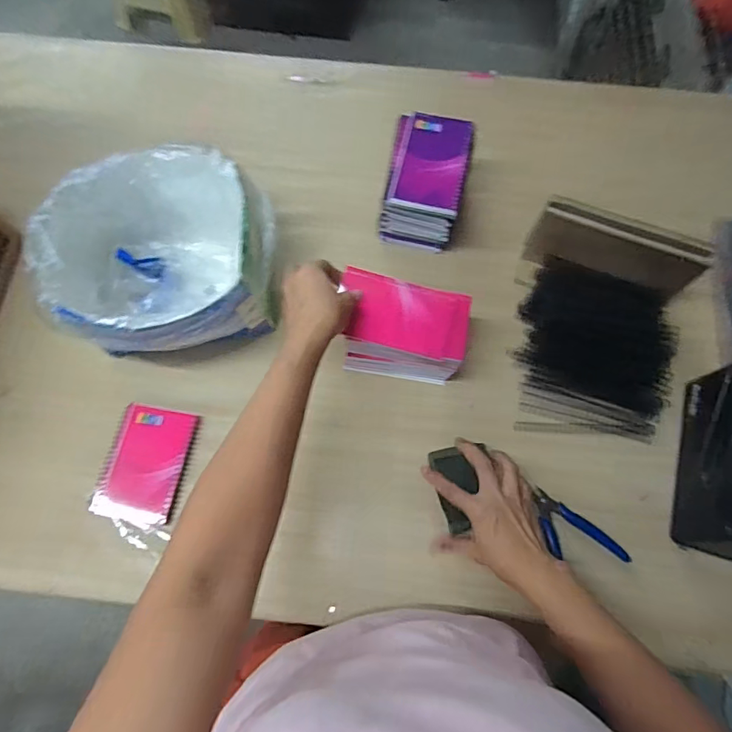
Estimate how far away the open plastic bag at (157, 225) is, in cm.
57.4
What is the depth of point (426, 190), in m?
0.58
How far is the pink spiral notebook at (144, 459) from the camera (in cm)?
56.4
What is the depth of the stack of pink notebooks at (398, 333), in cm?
57.2
